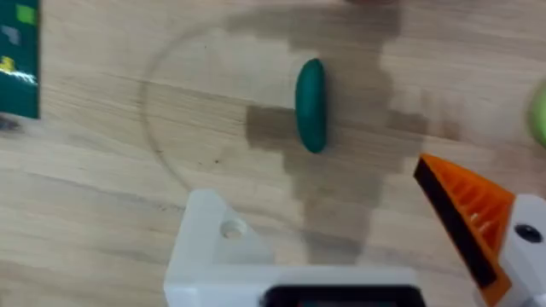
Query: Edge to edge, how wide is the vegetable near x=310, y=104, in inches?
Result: 1.3 in
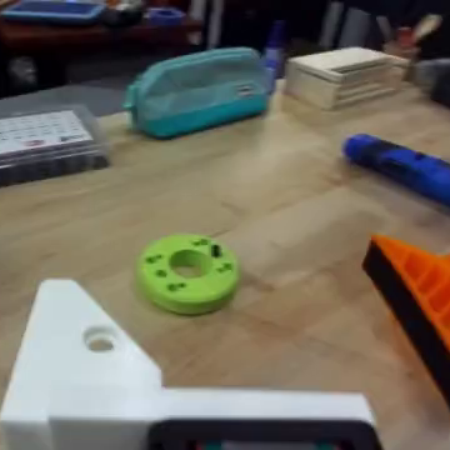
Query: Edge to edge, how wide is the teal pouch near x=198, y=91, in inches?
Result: 4.1 in
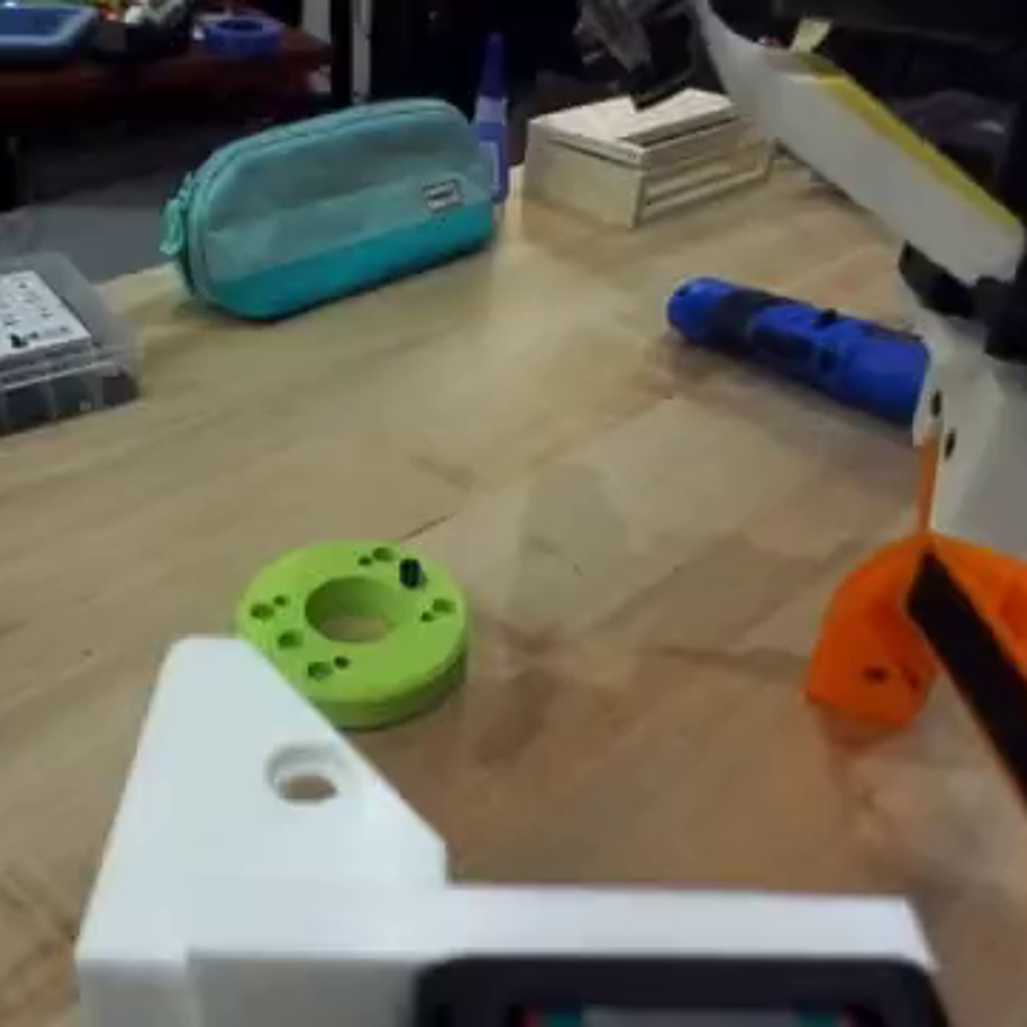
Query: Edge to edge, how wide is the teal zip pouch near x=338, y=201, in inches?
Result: 4.0 in
